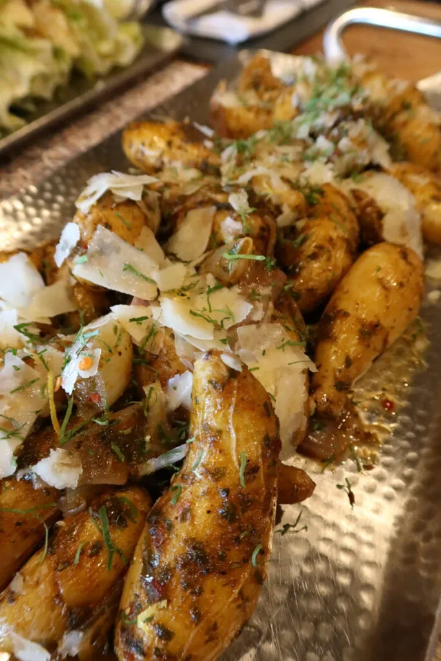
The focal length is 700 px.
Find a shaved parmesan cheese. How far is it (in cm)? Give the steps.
Pixel: (278, 374)
Endpoints: (259, 325), (292, 454)
Span in pixels = √((292 − 259)² + (454 − 325)²) = 133 px
Real span ≈ 4.1 cm
Depth = focal length × real span / span in pixels = 700 × 4.1 / 133 = 21.6 cm
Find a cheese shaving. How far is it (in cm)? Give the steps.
Pixel: (114, 186)
Endpoints: (75, 201), (155, 177)
Span in pixels = √((155 − 75)² + (201 − 177)²) = 84 px
Real span ≈ 2.9 cm
Depth = focal length × real span / span in pixels = 700 × 2.9 / 84 = 24.2 cm
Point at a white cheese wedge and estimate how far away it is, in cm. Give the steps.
Pixel: (117, 266)
Endpoints: (87, 249), (157, 288)
Span in pixels = √((157 − 87)² + (288 − 249)²) = 80 px
Real span ≈ 2.6 cm
Depth = focal length × real span / span in pixels = 700 × 2.6 / 80 = 22.8 cm
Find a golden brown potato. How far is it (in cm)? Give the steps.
Pixel: (365, 319)
Endpoints: (316, 406), (405, 248)
Span in pixels = √((405 − 316)² + (406 − 248)²) = 181 px
Real span ≈ 6.3 cm
Depth = focal length × real span / span in pixels = 700 × 6.3 / 181 = 24.4 cm
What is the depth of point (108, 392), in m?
0.204
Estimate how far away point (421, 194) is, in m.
0.285
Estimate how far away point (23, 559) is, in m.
0.191
